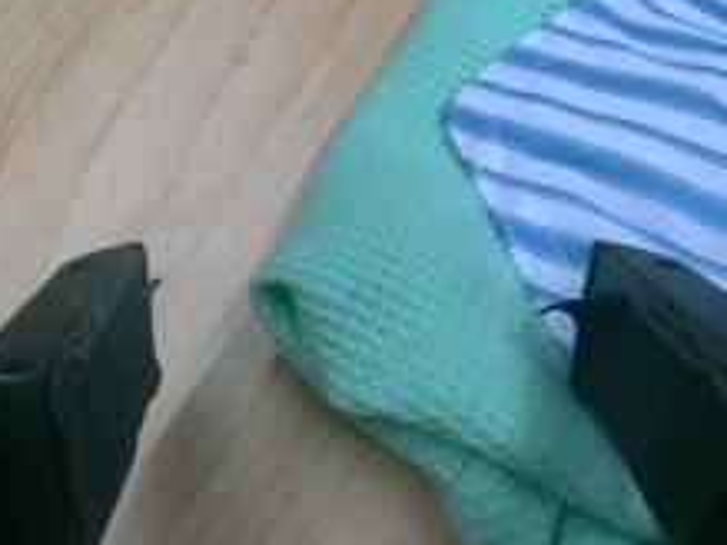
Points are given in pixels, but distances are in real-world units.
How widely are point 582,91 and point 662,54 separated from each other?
1.8 cm

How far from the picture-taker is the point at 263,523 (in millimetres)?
103

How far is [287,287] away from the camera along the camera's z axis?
99 millimetres

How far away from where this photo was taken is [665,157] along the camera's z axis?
0.384 ft

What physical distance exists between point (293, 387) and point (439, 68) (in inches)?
2.36

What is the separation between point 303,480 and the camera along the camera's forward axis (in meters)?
0.107

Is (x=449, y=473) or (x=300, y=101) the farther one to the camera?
(x=300, y=101)

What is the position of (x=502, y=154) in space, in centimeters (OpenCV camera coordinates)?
(2.2, -1.9, 11.8)

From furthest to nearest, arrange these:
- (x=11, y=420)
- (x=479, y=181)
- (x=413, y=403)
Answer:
1. (x=479, y=181)
2. (x=413, y=403)
3. (x=11, y=420)

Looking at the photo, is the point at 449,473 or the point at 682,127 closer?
the point at 449,473

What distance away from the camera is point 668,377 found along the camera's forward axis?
8.1cm

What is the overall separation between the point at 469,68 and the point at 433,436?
6.6 centimetres

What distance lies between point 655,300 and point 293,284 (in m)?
0.045

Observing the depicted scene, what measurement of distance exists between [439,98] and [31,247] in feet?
0.246

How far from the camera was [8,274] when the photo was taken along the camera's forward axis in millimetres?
119

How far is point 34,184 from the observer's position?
5.03 inches

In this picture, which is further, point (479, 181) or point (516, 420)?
point (479, 181)

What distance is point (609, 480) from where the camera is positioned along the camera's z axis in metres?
0.091

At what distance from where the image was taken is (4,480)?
0.066 metres

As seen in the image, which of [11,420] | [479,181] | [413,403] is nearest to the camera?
[11,420]

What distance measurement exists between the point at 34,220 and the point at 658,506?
10.7 centimetres

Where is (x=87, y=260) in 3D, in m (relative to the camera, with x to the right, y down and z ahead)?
(-0.037, -0.002, 0.093)

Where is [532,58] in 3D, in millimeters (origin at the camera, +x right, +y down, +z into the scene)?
(29, -37, 128)
